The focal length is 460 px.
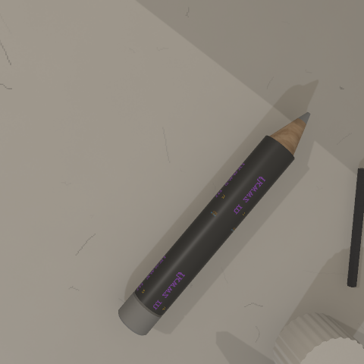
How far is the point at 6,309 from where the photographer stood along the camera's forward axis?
202 mm

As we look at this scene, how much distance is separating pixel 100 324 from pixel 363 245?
5.51 inches

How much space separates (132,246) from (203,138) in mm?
58

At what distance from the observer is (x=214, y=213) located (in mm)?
199

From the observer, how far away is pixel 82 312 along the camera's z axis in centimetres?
21.1

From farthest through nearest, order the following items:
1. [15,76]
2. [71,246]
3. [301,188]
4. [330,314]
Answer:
1. [330,314]
2. [301,188]
3. [71,246]
4. [15,76]

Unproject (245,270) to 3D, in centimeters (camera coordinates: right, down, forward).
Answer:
(3.1, 4.4, 22.6)

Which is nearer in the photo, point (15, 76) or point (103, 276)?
point (15, 76)

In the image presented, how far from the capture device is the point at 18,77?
0.182 meters

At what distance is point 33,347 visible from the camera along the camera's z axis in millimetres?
209

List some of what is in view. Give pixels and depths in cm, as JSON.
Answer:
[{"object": "marker", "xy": [212, 227], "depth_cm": 19.9}]

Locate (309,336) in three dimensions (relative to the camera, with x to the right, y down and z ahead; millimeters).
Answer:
(63, 76, 224)

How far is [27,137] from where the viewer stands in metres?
0.188

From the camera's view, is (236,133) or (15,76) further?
(236,133)

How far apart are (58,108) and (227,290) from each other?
117 millimetres

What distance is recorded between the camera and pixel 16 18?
0.583 ft

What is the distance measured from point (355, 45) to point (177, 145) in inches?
3.84

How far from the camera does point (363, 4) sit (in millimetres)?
209
